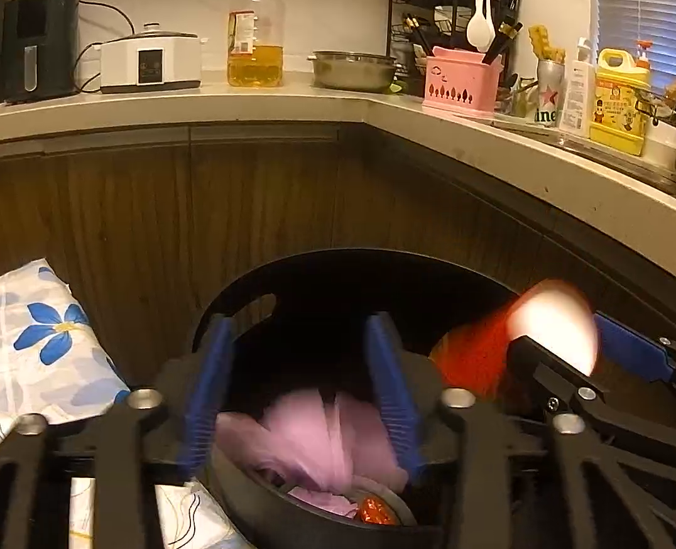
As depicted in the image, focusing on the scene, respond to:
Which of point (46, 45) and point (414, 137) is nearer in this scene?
point (414, 137)

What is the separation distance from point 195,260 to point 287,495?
709 mm

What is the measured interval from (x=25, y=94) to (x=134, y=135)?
43.4cm

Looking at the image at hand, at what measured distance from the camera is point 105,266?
0.694 meters

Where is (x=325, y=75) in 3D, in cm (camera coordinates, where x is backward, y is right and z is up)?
(-101.7, -2.8, 57.3)

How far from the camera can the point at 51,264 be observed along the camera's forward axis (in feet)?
2.117

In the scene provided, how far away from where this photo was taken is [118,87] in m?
0.728

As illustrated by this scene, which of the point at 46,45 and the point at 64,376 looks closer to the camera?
the point at 64,376

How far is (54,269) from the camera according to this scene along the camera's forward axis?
652 mm

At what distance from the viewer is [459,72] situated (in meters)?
0.676

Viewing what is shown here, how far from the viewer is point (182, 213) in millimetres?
705

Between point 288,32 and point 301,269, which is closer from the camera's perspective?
point 301,269

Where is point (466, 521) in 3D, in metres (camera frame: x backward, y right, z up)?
(-0.052, 0.022, -0.041)

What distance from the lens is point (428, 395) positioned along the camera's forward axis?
89mm

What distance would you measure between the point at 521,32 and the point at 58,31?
1.319 meters

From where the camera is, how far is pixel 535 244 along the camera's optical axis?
0.404m

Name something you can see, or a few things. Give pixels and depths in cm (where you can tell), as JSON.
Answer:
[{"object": "black bin", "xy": [332, 543], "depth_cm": 12.6}, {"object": "pink glove", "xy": [320, 439]}, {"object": "small red scrap", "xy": [373, 511]}]

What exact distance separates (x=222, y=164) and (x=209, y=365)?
2.166 ft
